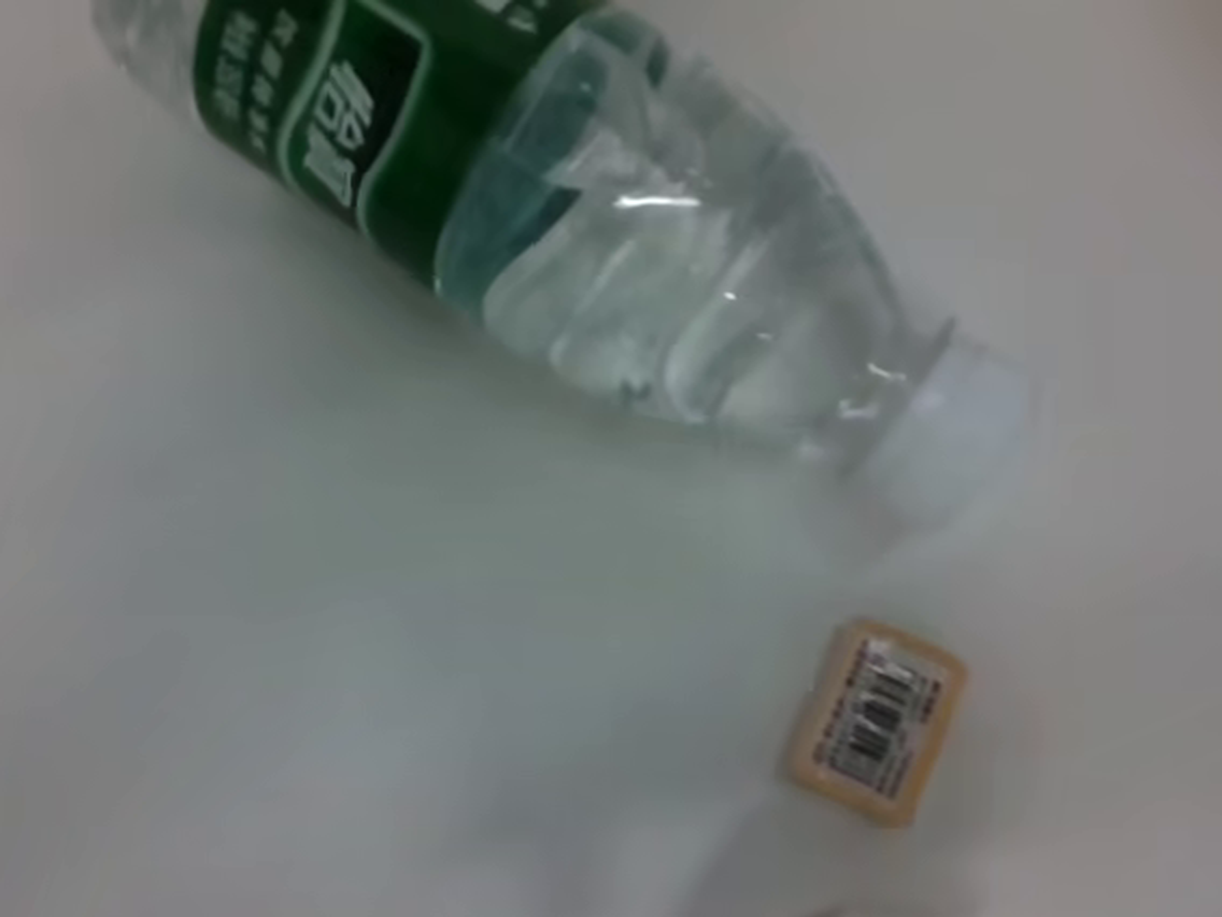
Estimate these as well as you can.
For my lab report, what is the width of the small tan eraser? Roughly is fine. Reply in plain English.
A grasp on the small tan eraser requires a jaw opening of about 23 mm.
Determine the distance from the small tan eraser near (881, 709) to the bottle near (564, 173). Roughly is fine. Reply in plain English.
The distance separating the small tan eraser near (881, 709) and the bottle near (564, 173) is roughly 107 mm.
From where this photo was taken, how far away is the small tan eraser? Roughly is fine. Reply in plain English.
The depth of the small tan eraser is 230 mm.
